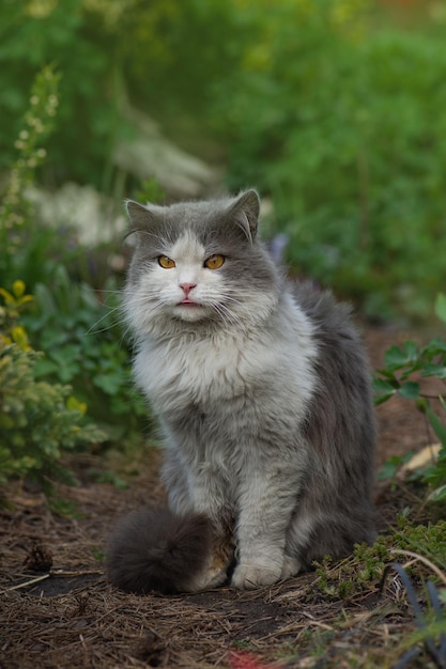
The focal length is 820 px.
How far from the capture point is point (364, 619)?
2.23 m

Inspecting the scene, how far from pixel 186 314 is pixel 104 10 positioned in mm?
5675

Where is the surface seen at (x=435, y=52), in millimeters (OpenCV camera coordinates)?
(1994, -2640, 7645)

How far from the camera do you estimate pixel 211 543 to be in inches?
114

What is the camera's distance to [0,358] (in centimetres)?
256

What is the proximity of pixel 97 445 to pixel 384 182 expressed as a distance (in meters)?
4.33

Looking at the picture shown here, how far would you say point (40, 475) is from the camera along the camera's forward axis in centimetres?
286

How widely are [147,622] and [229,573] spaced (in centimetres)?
58

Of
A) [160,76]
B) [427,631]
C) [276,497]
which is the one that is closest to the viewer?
[427,631]

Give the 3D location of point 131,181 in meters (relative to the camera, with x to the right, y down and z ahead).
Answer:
(-0.85, -1.42, 7.56)

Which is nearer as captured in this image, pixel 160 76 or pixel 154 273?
pixel 154 273

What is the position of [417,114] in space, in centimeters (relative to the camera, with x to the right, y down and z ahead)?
(172, -194, 720)

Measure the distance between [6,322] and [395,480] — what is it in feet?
6.47

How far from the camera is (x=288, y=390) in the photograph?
2.77 meters

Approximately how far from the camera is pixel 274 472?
2.79 meters

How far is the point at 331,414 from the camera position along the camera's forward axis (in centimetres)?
294

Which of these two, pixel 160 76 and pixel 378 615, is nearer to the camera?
pixel 378 615

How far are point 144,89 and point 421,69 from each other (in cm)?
277

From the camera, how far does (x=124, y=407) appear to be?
4191mm

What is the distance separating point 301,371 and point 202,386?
35cm

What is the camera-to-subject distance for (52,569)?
310cm

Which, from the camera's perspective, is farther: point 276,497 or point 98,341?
point 98,341

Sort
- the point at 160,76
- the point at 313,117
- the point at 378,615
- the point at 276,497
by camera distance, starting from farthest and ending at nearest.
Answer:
the point at 160,76 → the point at 313,117 → the point at 276,497 → the point at 378,615
